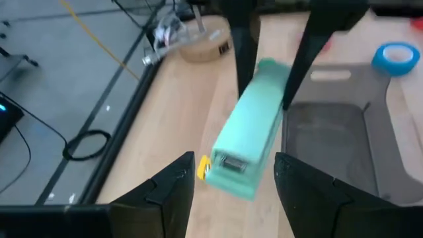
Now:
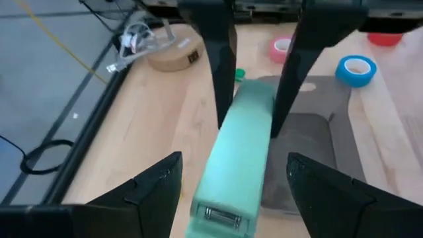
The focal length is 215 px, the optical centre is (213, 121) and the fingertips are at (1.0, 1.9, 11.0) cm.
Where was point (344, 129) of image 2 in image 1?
[381, 118]
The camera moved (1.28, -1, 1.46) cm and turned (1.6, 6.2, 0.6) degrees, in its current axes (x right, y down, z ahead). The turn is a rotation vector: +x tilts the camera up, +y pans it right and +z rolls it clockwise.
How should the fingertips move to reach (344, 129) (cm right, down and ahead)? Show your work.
Same point in image 1: (381, 118)
Lens distortion: small
Without the rotation = (381, 118) rotated by (-1.6, -6.2, -0.6) degrees = (346, 122)
Parallax in y = 122 - 129 = -7 px, too small to triangulate
Estimated depth ≈ 30.5 cm
Right of the camera ≈ 18.9 cm
Down from the camera ≈ 1.2 cm
From the fingertips = (right, down, depth) - fingertips = (18.9, 1.2, 30.5) - (1.0, 1.9, 11.0) = (17.9, -0.7, 19.5) cm
If I closed now, would that point be between the fingertips? no
